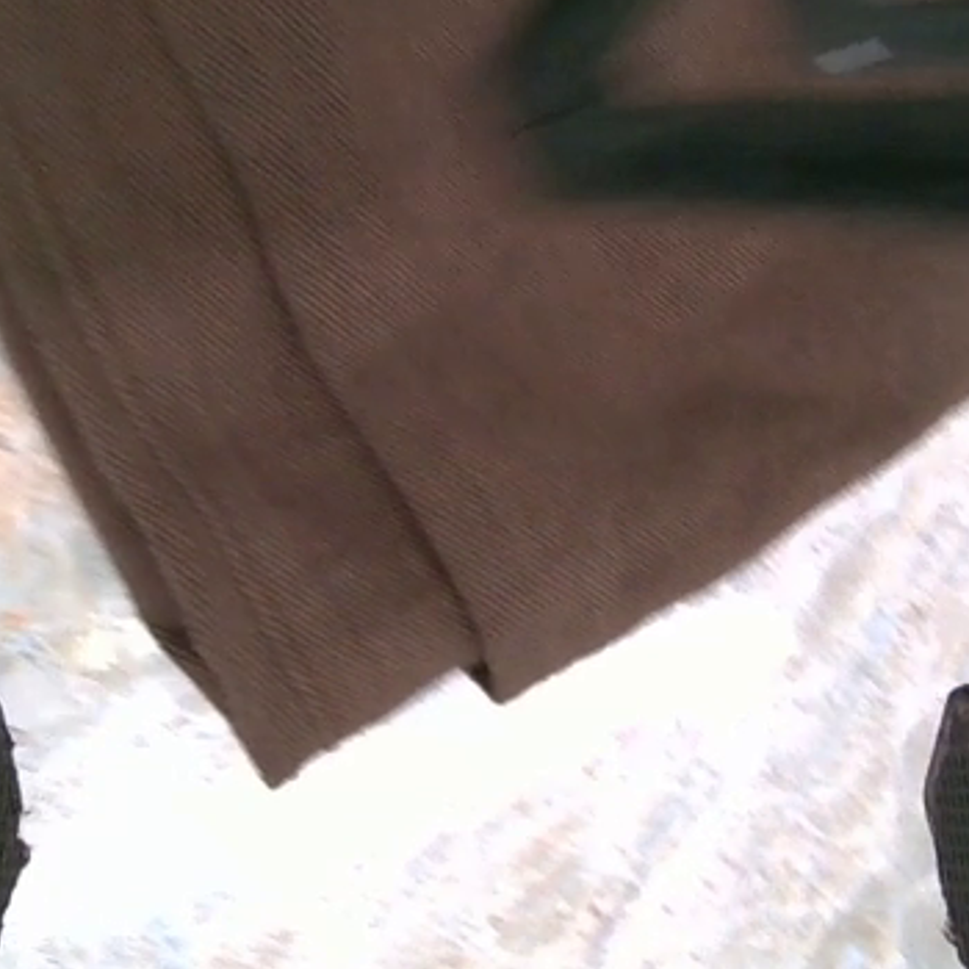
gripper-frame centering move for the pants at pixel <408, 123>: 1.1 cm left / 2.9 cm up
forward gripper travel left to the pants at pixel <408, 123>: 11.3 cm
